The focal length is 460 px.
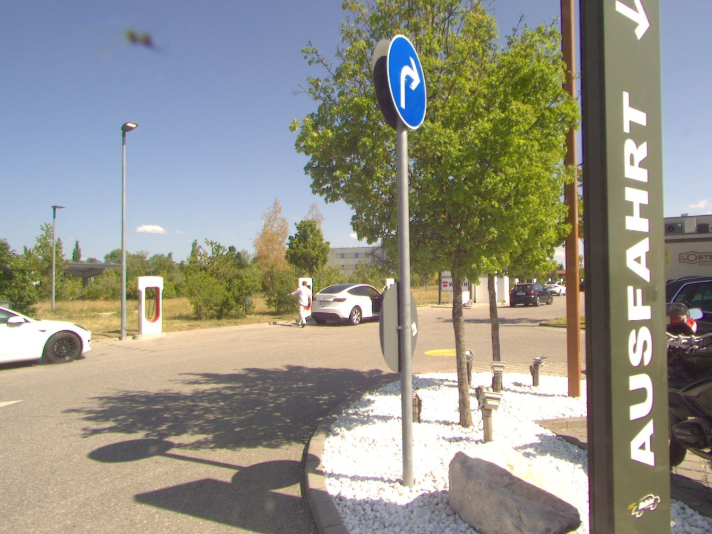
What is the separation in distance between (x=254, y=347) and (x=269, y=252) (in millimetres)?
29101

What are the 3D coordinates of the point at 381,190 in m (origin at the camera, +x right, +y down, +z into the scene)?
(0.26, -0.73, 4.64)

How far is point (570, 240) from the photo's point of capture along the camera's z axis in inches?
216

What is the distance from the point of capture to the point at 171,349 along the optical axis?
12.3 m

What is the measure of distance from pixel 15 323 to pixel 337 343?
6843mm

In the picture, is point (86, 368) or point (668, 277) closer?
point (668, 277)

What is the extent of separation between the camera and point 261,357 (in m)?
10.1

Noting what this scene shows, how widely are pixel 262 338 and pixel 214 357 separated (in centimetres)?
410

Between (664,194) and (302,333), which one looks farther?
(302,333)

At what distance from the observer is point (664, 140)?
2.18 metres

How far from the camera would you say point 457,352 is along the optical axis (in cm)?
976

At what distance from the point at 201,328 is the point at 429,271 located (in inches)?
545

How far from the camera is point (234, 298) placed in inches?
788

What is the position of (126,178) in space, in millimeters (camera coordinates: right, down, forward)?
(-6800, -2528, 14372)

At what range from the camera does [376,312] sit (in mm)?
20563

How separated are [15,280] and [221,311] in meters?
7.26

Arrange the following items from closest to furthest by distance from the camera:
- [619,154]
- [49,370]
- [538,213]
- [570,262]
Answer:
[619,154]
[538,213]
[570,262]
[49,370]

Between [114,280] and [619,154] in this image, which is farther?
[114,280]

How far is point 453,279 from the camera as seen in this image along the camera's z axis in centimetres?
445

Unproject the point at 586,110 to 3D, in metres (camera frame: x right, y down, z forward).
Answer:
(1.06, -0.69, 2.06)

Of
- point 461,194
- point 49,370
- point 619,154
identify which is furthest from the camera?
point 49,370

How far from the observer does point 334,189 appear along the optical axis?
449cm

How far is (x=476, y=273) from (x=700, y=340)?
1828mm
